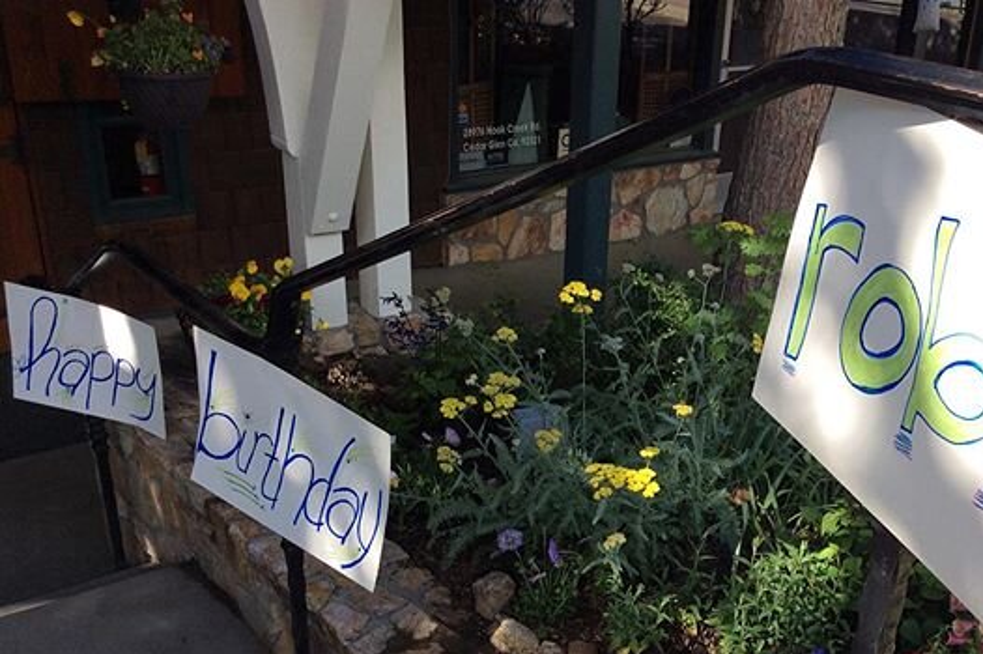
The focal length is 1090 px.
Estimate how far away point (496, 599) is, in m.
2.795
